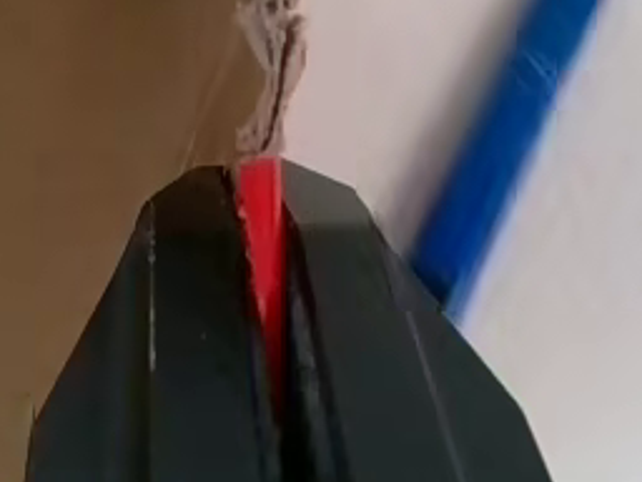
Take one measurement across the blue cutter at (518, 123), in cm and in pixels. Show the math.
True size ≈ 1.4 cm
Edge pixels: (480, 106), (540, 133)
Apparent size = √((540 - 480)² + (133 - 106)²) = 66 px
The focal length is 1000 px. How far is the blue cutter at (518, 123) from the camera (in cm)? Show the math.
Distance = focal length · true size / apparent size = 1000 · 1.4 / 66 = 21.2 cm
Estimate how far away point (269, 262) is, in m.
0.072
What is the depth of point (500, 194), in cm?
21.0
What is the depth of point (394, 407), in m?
0.061
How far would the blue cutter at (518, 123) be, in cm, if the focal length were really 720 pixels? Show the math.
Distance = focal length · true size / apparent size = 720 · 1.4 / 66 = 15.3 cm
